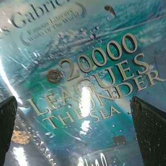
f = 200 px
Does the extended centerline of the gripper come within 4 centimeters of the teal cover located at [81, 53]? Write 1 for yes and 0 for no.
1
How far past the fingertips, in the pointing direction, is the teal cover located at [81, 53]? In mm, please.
30 millimeters.
